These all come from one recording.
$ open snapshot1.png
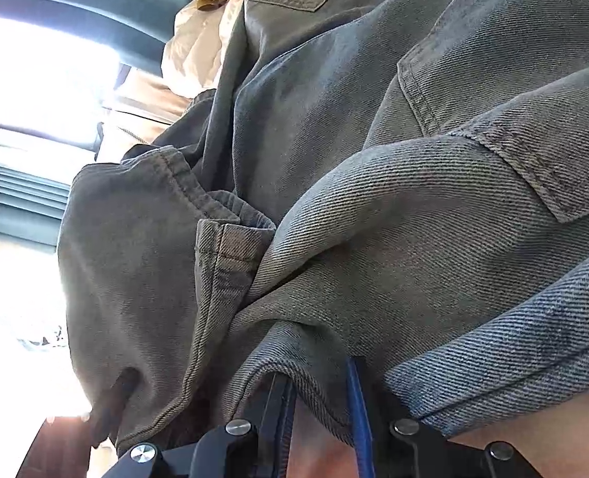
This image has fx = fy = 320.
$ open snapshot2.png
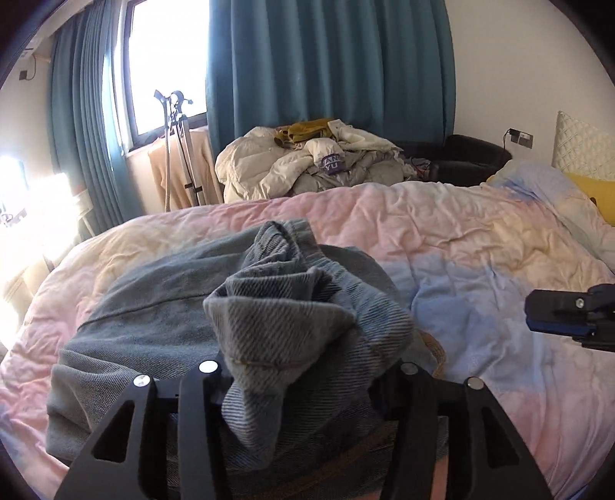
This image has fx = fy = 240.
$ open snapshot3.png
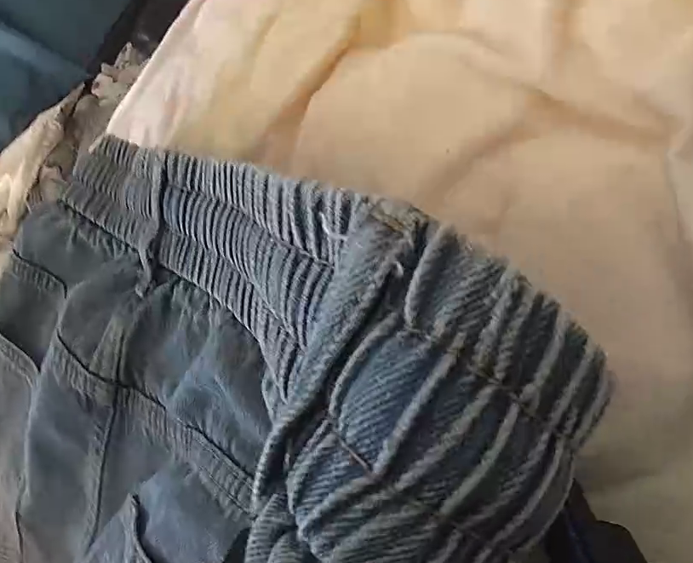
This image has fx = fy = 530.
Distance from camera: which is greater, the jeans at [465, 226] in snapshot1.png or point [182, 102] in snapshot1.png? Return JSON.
{"answer": "point [182, 102] in snapshot1.png"}

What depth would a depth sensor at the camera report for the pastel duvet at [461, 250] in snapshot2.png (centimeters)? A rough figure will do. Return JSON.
{"answer_cm": 36}

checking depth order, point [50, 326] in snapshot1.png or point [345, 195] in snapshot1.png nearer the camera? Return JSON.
{"answer": "point [345, 195] in snapshot1.png"}

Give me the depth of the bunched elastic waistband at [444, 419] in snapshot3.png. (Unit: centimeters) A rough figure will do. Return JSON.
{"answer_cm": 8}

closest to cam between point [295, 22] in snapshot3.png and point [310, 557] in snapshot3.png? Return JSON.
{"answer": "point [310, 557] in snapshot3.png"}

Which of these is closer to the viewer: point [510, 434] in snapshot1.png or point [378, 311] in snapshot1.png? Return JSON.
{"answer": "point [510, 434] in snapshot1.png"}

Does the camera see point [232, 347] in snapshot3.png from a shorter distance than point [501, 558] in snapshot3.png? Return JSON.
{"answer": false}

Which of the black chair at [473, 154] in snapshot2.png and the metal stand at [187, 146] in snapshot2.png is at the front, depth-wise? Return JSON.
{"answer": "metal stand"}

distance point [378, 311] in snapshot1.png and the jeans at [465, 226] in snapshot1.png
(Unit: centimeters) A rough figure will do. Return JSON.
{"answer_cm": 4}

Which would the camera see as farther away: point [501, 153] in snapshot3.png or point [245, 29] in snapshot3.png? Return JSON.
{"answer": "point [245, 29] in snapshot3.png"}

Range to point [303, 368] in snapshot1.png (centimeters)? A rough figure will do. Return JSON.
{"answer_cm": 10}

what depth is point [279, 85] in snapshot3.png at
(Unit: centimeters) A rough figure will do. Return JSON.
{"answer_cm": 23}

